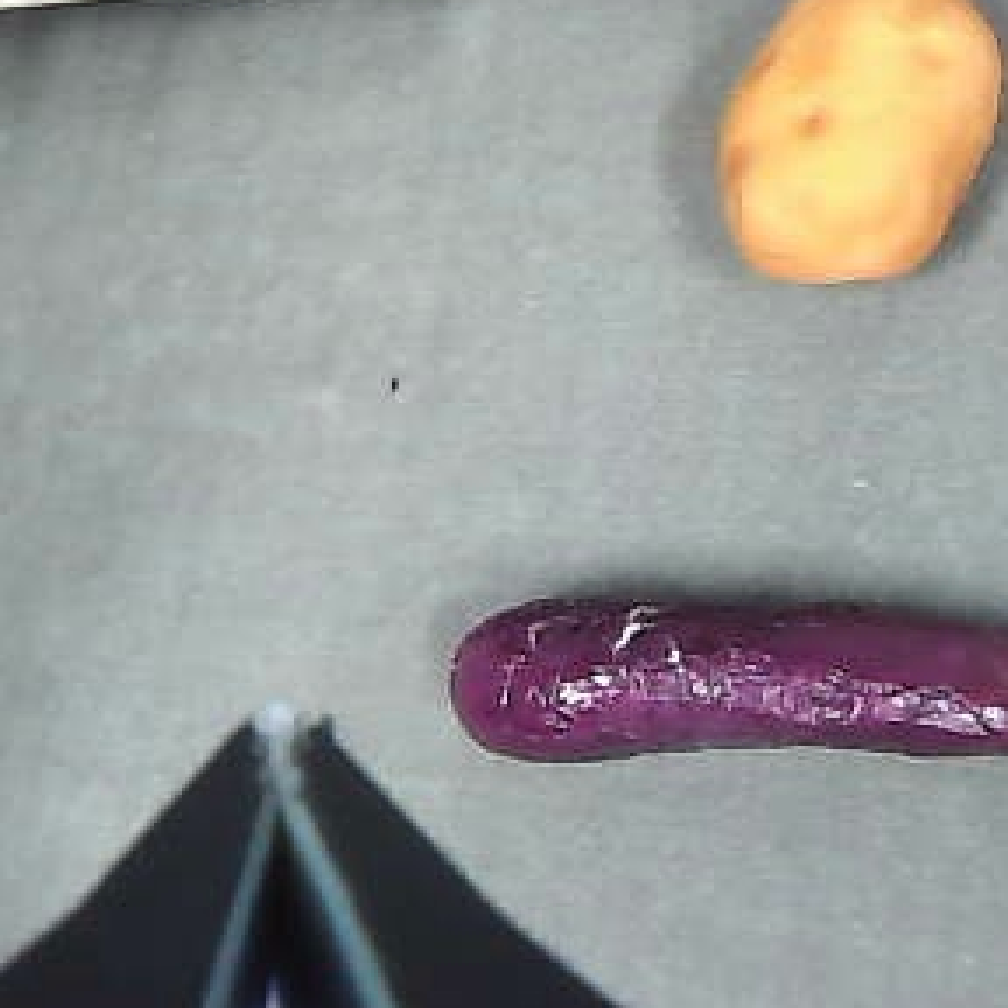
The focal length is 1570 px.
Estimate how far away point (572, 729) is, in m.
0.391
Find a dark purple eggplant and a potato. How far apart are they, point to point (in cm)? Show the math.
Dark purple eggplant: at (565, 677), depth ≈ 39.1 cm
Potato: at (862, 117), depth ≈ 39.5 cm
Gap in the image plane ≈ 15.8 cm
Depth gap = 39.5 - 39.1 = 0.4 cm
Straight-line distance = √(gap in the image plane² + depth gap²) = √(15.8² + 0.4²) = 15.8 cm
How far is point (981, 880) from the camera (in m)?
0.373
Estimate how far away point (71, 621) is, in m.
0.510
